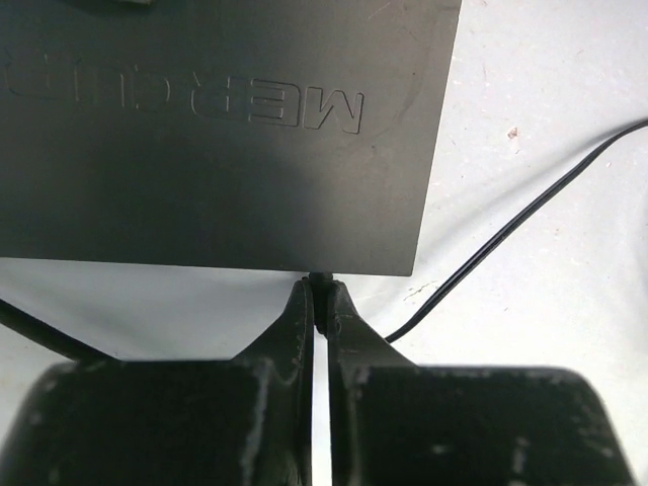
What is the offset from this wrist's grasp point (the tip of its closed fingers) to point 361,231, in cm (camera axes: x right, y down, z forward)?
(1.3, -2.1, -3.2)

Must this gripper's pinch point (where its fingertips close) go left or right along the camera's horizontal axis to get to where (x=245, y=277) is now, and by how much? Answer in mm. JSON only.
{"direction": "left", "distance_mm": 28}

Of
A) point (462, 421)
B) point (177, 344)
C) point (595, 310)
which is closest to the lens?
point (462, 421)

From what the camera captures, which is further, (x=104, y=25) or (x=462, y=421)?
(x=104, y=25)

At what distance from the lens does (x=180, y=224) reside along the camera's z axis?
0.112 meters

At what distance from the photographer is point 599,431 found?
30mm

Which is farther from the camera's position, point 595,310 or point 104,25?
point 595,310

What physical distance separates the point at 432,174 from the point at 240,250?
7.9 centimetres

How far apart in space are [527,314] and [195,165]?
15.3cm

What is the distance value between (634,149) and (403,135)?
0.387ft

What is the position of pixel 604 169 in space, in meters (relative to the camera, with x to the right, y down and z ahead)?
(0.116, -0.030, 0.162)

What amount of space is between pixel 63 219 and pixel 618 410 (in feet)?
0.852

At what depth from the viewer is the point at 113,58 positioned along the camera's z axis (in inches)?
3.90

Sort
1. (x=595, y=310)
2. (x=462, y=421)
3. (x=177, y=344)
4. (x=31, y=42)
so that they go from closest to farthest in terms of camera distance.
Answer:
(x=462, y=421)
(x=31, y=42)
(x=177, y=344)
(x=595, y=310)

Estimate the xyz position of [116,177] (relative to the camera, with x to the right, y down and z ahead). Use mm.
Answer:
(-57, -18, 107)

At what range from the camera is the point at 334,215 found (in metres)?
0.116

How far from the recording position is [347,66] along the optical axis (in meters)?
0.105

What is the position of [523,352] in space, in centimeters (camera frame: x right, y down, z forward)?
(9.2, 5.1, 18.0)

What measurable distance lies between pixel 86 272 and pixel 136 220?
0.044 metres

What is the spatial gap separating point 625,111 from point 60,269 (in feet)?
0.728

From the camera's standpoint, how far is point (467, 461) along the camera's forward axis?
0.094 ft

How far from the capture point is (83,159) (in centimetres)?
10.5

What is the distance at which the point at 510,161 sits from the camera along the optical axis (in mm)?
154

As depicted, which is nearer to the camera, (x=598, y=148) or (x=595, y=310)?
(x=598, y=148)

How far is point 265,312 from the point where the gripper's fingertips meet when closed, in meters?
0.024

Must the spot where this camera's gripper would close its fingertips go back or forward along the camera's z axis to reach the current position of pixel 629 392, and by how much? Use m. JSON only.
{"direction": "forward", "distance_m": 0.049}

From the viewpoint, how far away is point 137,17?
0.098 meters
